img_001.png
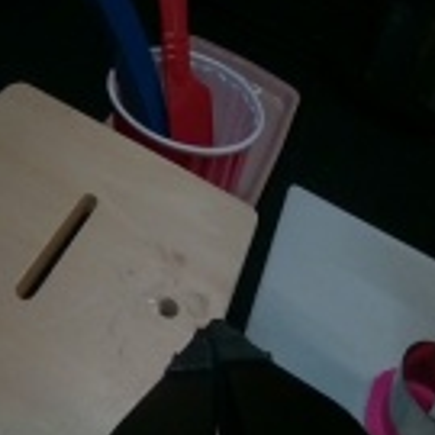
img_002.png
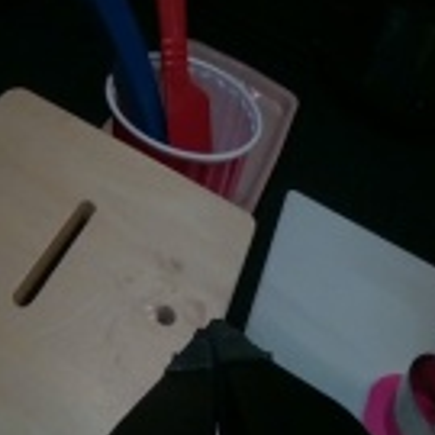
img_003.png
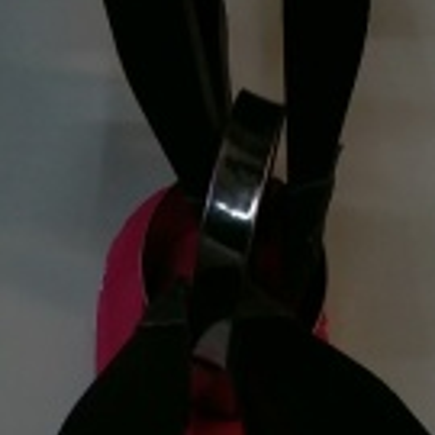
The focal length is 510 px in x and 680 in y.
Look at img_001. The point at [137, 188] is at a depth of 252mm.
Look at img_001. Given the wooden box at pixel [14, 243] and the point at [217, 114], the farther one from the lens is the point at [217, 114].
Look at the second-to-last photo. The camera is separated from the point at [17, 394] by 172mm.
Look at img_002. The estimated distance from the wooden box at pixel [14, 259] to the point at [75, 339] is 41mm.
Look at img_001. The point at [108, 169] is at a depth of 256mm.
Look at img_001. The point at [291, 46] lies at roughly 687mm from the camera.
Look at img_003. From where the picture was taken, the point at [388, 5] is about 227mm away.
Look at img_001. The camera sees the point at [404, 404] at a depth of 310mm.
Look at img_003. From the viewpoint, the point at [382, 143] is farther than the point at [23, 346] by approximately 36mm.
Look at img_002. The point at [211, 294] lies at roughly 223mm from the camera.
